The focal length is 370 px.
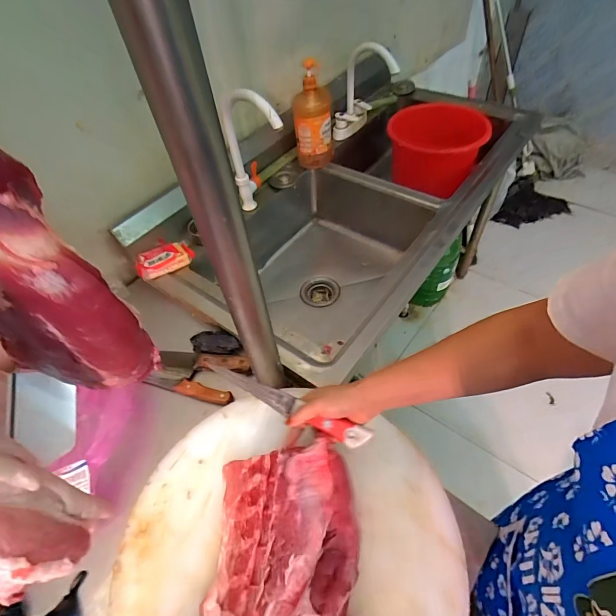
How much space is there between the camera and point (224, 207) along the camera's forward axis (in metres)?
0.368

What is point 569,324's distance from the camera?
30.0cm

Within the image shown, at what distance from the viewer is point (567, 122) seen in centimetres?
190.8

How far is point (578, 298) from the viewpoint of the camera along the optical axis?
11.70 inches

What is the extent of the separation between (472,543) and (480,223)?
124.3 cm

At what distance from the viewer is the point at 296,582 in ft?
1.427

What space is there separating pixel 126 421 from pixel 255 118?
0.807 meters

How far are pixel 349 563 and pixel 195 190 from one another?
0.464 meters

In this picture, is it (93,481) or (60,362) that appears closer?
(60,362)

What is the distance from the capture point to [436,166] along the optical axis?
3.447 ft

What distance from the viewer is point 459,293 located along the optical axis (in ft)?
5.983

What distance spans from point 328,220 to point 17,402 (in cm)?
106.8

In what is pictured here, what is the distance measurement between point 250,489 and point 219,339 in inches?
12.16

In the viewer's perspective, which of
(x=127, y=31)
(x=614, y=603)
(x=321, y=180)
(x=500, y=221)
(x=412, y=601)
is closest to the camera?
(x=614, y=603)

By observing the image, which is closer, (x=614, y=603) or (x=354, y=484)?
(x=614, y=603)

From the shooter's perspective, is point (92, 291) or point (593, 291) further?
point (593, 291)

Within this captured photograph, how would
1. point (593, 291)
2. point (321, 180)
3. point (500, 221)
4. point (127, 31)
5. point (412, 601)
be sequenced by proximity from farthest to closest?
point (500, 221) → point (321, 180) → point (412, 601) → point (593, 291) → point (127, 31)

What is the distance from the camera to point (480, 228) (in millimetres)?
1507

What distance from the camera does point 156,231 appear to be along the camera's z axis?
2.950 feet

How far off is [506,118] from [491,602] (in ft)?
4.077

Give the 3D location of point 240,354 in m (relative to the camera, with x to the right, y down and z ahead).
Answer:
(-0.138, 0.094, 0.755)

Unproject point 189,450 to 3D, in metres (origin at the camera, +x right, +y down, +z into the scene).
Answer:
(-0.191, 0.230, 0.600)

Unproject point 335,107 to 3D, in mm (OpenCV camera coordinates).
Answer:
(83, -600, 1112)
